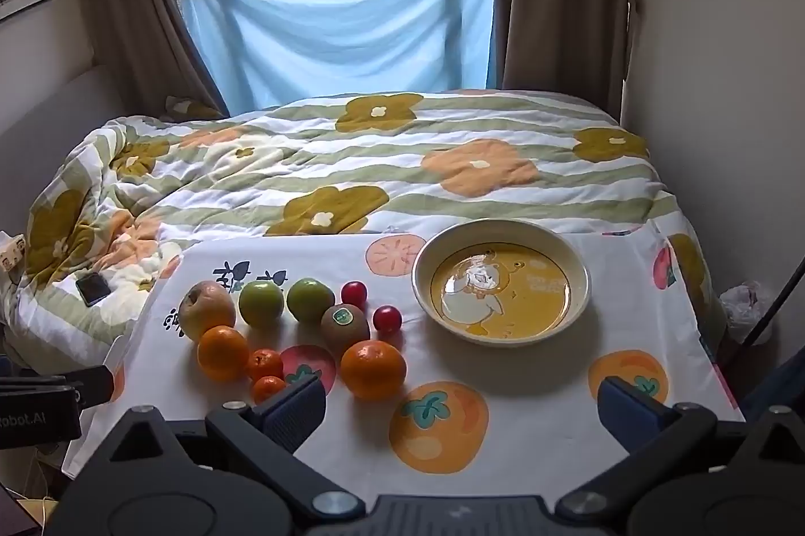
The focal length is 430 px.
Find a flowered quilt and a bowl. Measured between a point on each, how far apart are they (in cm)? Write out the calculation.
Flowered quilt: at (144, 190), depth ≈ 101.3 cm
Bowl: at (496, 282), depth ≈ 50.9 cm
Difference in the image plane ≈ 103.2 cm
Depth difference = 101.3 - 50.9 = 50.4 cm
Distance = √(difference in the image plane² + depth difference²) = √(103.2² + 50.4²) = 114.8 cm
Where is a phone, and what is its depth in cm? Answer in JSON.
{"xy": [93, 287], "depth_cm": 77.5}
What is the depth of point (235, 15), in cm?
135.9
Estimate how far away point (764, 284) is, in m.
0.831
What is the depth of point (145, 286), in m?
0.801
